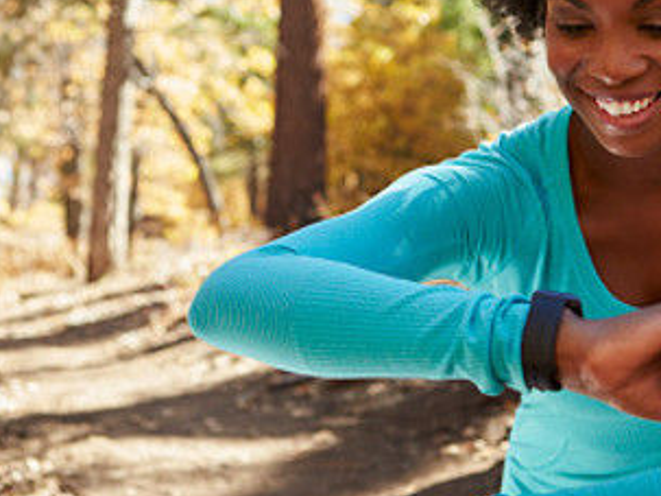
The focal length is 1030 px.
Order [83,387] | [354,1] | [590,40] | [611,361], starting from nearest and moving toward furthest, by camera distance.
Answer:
[611,361], [590,40], [83,387], [354,1]

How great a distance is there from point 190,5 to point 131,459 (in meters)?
9.78

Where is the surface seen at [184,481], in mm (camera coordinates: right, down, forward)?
(-774, 1238, 5541)

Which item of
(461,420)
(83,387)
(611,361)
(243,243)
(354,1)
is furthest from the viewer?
(354,1)

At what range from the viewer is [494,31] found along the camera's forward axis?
6.19m

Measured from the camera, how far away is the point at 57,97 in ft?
70.1

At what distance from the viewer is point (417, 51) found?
16.8 meters

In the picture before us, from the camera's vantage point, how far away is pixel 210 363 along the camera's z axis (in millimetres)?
8519

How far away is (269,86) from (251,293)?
50.8 ft

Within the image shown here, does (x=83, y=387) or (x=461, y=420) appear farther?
(x=83, y=387)

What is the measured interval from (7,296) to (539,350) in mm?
14568

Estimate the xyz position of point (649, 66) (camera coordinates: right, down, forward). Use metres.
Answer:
(0.50, -0.28, 1.57)

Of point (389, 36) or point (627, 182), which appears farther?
point (389, 36)

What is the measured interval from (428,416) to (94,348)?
16.6 ft

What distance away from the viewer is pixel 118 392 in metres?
7.98

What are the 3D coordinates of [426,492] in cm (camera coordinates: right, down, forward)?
(46, 117, 496)

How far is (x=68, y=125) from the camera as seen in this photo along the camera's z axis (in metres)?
21.2

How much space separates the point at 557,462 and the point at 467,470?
11.0ft

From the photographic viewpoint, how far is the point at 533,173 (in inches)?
71.9

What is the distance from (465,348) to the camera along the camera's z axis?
1.39m

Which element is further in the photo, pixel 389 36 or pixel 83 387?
pixel 389 36

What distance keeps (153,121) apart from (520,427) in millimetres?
21812

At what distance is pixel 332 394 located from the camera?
6.94 meters
